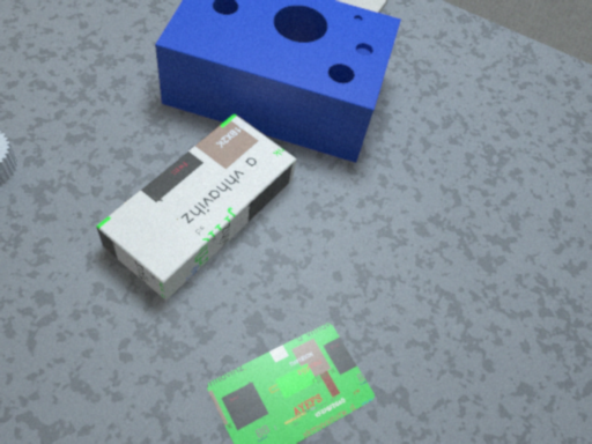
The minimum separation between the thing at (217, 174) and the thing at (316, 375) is 0.059 meters.
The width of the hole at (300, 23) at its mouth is 0.040 meters.
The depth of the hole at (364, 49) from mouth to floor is 0.005 meters.
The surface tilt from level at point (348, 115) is 90 degrees.
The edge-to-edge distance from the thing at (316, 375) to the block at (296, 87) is 0.130 meters.
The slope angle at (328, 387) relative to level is 0 degrees.
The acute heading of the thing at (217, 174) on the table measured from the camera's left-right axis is 51 degrees.
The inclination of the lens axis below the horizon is 58 degrees.
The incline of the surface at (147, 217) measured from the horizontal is 0 degrees.
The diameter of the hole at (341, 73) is 0.019 meters.
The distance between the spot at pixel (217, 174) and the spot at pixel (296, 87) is 0.078 meters.
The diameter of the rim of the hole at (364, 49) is 0.013 meters.
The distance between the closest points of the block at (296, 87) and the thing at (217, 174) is 0.010 meters.
